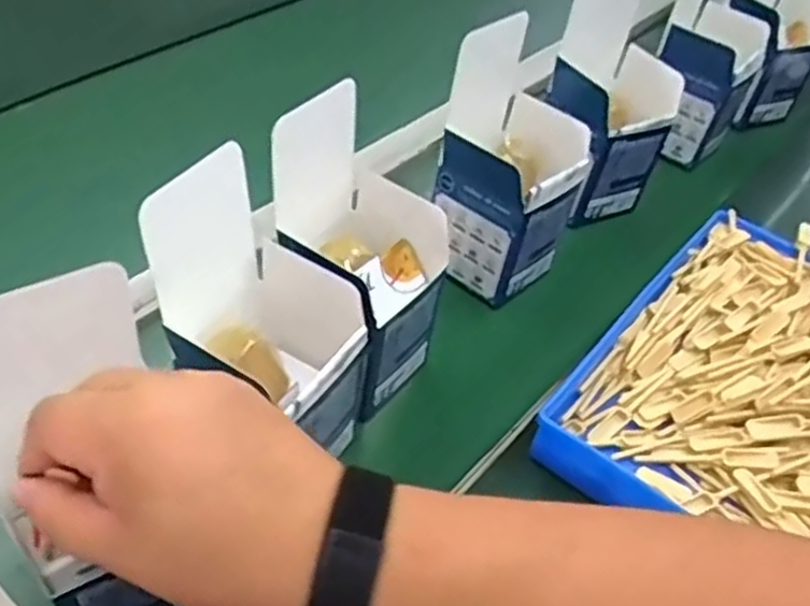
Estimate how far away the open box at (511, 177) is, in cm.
57.7
